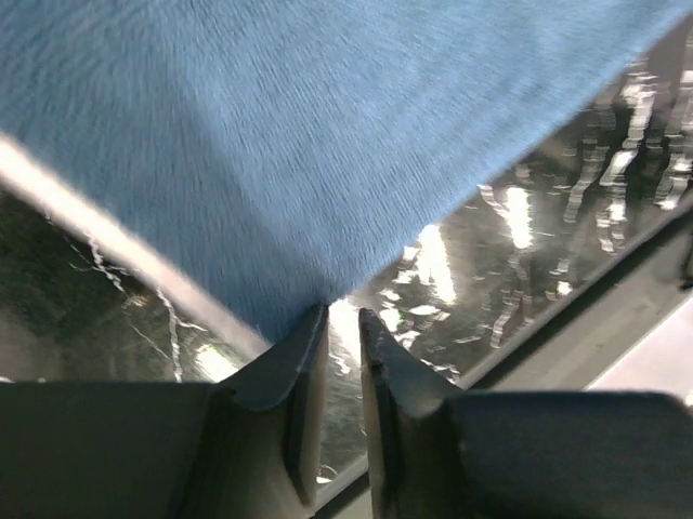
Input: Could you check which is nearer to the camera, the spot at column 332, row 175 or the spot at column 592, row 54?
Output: The spot at column 332, row 175.
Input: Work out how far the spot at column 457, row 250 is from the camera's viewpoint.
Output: 7.9 inches.
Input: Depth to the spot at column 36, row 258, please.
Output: 4.4 inches.
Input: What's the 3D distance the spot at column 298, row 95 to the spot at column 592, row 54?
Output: 4.9 inches.
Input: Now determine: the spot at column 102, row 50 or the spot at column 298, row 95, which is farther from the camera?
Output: The spot at column 298, row 95.
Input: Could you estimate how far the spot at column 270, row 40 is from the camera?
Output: 4.4 inches.
